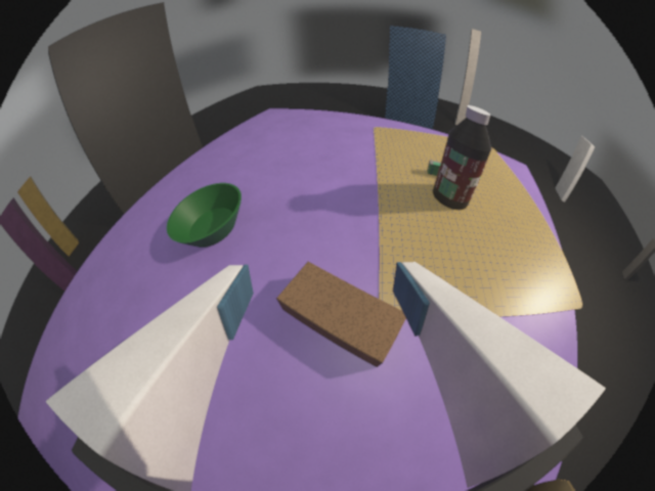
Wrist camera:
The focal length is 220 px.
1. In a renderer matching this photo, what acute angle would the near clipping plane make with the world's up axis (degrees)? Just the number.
51
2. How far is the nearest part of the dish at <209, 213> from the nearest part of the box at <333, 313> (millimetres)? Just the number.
105
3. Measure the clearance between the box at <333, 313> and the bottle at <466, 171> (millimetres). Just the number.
185
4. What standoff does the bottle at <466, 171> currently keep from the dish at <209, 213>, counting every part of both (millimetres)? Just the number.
261
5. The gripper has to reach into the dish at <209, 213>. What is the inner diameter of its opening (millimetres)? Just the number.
105
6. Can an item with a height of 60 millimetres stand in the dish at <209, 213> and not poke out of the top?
Nope.
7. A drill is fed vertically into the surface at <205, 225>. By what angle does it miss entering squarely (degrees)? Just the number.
0
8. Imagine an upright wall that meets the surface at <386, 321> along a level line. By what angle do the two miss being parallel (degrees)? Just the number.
90
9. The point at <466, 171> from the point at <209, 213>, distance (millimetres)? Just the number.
351
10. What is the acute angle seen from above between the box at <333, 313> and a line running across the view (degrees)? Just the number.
34
